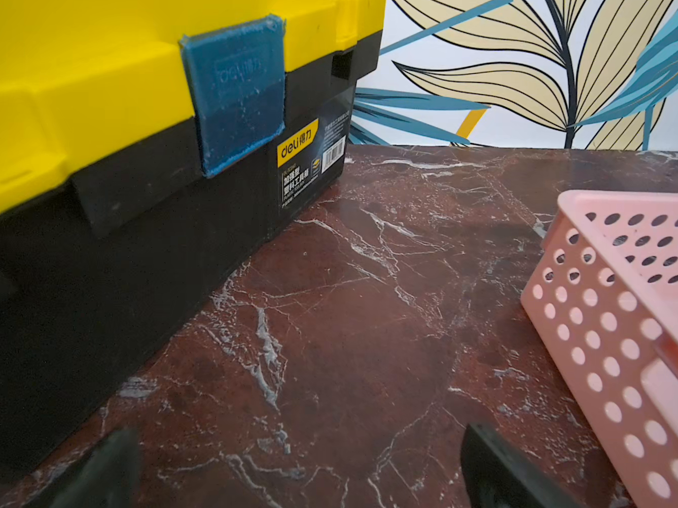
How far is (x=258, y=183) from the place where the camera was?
22.6 cm

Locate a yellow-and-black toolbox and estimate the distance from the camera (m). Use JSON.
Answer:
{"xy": [24, 103], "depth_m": 0.087}

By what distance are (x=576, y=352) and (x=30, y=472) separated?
29.2cm

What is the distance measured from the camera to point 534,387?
0.728 ft

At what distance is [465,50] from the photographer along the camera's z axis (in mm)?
406

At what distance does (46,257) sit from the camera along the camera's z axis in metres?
0.110

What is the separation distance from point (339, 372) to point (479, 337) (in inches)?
3.95

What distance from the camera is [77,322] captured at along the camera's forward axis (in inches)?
5.33

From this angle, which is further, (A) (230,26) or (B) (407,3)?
(B) (407,3)

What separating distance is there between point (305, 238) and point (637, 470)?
230 mm

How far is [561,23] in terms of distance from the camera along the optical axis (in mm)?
405

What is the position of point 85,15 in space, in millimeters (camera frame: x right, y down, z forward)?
(-81, -71, 98)

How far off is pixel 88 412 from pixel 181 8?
18.7 cm

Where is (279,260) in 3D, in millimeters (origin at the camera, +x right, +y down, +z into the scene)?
(-49, 5, 270)

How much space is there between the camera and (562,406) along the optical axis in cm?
21.6

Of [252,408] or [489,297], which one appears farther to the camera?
[489,297]

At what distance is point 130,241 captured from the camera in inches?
5.62

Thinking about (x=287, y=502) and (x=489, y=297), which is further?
(x=489, y=297)
